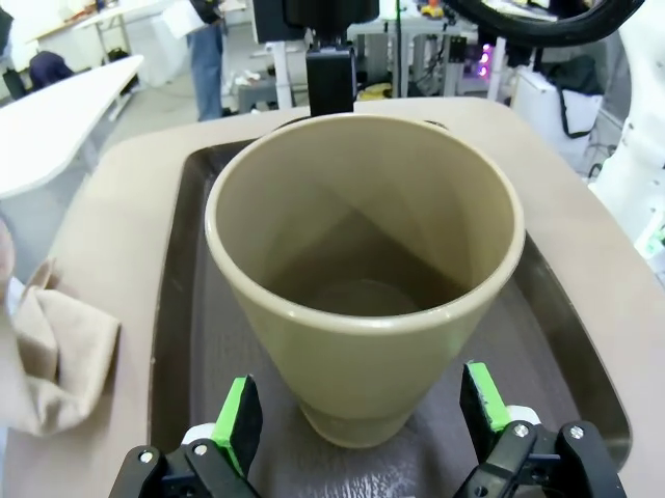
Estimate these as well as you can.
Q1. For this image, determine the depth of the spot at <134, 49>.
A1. 2698 mm

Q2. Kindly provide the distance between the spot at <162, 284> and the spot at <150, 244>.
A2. 87 mm

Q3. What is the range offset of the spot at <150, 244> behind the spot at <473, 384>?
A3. 205 mm

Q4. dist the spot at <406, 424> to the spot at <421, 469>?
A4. 29 mm

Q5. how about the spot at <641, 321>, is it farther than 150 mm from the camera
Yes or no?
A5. yes

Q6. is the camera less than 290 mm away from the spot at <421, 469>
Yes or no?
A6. yes

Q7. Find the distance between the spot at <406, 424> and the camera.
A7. 208 mm

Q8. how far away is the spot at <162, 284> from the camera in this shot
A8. 253 mm

